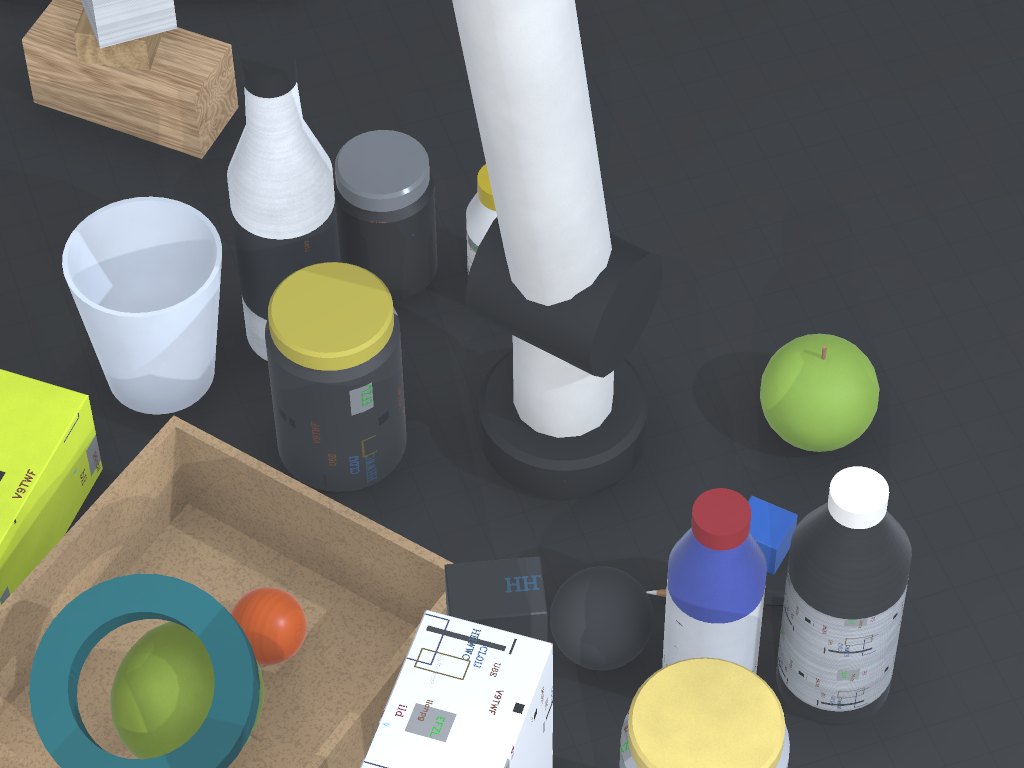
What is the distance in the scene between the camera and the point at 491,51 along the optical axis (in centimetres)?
139.1

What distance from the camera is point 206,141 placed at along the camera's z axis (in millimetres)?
1866

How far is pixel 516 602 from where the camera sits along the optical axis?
1.436 meters

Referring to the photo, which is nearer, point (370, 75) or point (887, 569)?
point (887, 569)

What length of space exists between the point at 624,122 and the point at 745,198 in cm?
9.9

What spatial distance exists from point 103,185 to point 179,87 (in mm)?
82

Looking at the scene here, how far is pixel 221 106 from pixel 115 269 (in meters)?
0.184

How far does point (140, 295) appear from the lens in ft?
5.750

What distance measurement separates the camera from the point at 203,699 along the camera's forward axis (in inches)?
60.06

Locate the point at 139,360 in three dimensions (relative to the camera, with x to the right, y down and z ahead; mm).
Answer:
(-214, -13, 1689)

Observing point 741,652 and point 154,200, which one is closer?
point 741,652

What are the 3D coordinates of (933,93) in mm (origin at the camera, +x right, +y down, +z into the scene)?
(272, -187, 1899)

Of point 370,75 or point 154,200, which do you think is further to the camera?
point 370,75

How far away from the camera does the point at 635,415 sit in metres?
1.692

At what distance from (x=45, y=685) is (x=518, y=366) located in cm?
32.8

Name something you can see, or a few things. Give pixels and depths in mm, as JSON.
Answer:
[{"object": "jar", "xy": [387, 210], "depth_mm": 1725}, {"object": "block", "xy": [130, 97], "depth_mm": 1853}]

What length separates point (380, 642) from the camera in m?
1.635

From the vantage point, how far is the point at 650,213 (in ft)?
6.026
